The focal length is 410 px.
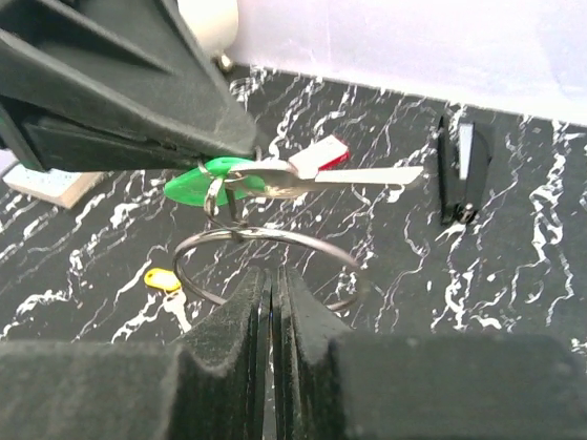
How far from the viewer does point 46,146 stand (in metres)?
0.136

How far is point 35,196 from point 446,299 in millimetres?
559

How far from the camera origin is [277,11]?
0.630 m

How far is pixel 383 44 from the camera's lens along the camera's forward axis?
586 millimetres

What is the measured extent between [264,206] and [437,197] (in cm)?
20.2

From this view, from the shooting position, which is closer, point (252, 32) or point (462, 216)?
point (462, 216)

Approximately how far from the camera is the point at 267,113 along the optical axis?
0.619 metres

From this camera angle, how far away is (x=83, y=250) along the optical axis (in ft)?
1.653

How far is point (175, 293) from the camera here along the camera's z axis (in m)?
0.442

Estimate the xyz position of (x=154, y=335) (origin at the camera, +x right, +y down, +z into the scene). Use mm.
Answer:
(-142, 118, 417)

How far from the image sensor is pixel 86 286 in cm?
46.8

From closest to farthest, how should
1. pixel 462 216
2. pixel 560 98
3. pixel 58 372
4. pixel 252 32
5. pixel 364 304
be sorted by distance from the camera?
1. pixel 58 372
2. pixel 364 304
3. pixel 462 216
4. pixel 560 98
5. pixel 252 32

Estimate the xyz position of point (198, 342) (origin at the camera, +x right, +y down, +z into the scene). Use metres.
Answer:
(-0.018, 0.023, 0.078)

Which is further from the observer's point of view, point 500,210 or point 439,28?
point 439,28

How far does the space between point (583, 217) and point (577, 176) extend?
0.059 metres

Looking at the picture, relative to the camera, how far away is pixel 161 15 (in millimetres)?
137

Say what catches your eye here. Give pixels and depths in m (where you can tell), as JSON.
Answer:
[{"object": "silver keyring", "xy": [272, 235]}, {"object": "red-and-white box", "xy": [322, 155], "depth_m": 0.527}, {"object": "green key", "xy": [198, 187], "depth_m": 0.127}]

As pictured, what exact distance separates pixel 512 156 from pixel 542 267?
0.504 feet
